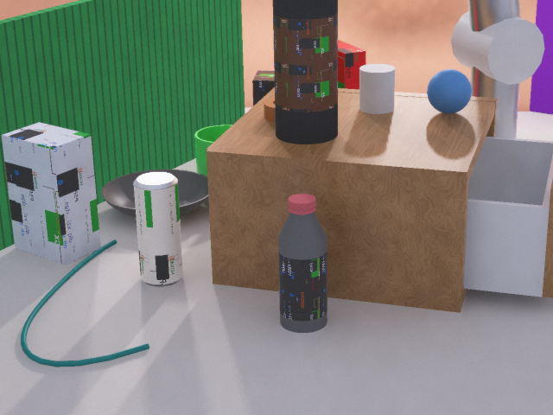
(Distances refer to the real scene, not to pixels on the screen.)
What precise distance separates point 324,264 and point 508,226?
0.22 meters

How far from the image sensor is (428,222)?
1225mm

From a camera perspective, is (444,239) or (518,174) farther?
(518,174)

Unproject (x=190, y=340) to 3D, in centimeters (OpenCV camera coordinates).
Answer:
(-9.6, 14.8, 120.7)

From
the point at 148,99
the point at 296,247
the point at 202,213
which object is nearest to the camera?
the point at 296,247

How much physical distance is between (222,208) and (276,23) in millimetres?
228

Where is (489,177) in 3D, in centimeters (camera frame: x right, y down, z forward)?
(28.7, -4.0, 145.9)

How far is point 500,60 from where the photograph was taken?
1574 millimetres

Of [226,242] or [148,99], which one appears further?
[148,99]

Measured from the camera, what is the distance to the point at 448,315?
1.25m

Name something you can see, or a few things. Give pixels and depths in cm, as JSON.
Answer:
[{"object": "can", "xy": [158, 228], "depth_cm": 130.2}, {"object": "bottle", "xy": [302, 268], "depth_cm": 118.7}]

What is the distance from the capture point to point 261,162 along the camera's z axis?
4.130 feet

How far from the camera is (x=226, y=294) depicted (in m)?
1.31

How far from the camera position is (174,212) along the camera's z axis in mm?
1306

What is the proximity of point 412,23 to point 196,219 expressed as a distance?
10.352 feet

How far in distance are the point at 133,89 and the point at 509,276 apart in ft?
2.94

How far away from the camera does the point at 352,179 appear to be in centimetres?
123.3

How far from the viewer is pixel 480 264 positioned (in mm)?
1256
